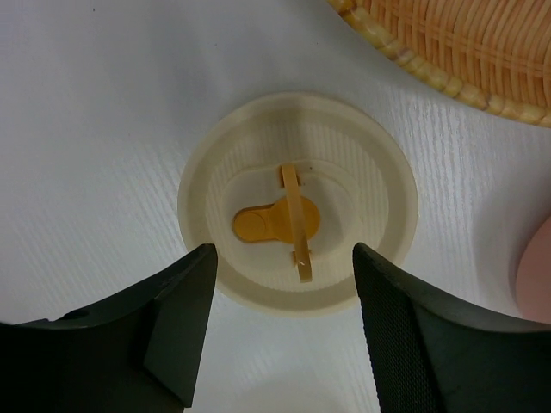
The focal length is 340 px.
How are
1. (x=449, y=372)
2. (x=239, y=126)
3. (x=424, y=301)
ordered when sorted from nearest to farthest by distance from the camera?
(x=449, y=372), (x=424, y=301), (x=239, y=126)

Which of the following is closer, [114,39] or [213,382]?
[114,39]

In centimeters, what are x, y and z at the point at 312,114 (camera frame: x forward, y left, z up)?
(14.5, -1.4, 4.0)

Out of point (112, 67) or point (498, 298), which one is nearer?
point (112, 67)

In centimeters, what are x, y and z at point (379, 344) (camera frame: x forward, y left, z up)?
(10.8, -3.2, -4.5)

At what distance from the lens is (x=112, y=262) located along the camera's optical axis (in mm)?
194

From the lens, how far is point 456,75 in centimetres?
12.5

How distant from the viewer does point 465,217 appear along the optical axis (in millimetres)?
173

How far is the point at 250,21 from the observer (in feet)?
0.47

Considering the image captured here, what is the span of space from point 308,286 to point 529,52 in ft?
0.47

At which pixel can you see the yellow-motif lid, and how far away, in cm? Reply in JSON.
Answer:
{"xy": [352, 173], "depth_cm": 15.4}

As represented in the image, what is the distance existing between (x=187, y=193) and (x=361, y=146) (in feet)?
0.27

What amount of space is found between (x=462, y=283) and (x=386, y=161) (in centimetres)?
9.1

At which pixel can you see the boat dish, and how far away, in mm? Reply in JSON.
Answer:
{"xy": [465, 44], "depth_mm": 132}

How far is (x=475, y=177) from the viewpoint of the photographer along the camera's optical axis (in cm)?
16.5

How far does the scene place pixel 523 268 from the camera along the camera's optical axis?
0.582 ft

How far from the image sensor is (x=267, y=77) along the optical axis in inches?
6.02

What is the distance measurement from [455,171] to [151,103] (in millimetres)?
152

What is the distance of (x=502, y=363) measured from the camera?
0.05 meters
